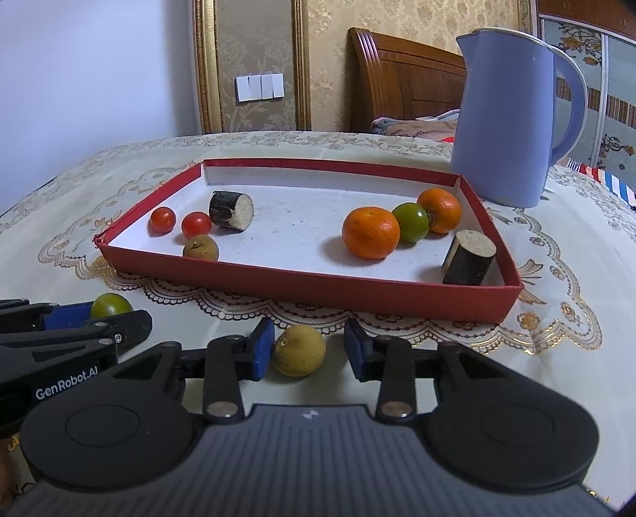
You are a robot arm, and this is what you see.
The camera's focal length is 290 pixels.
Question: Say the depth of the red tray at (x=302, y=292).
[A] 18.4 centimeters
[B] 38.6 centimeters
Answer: A

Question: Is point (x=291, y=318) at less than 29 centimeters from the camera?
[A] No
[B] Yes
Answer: B

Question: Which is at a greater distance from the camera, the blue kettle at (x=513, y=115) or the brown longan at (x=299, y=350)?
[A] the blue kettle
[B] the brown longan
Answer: A

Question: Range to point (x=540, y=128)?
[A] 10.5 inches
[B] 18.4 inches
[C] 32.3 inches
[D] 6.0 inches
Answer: A

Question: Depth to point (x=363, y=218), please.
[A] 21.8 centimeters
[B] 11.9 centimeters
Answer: A

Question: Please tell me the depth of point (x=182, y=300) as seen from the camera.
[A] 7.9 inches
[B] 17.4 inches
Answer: A

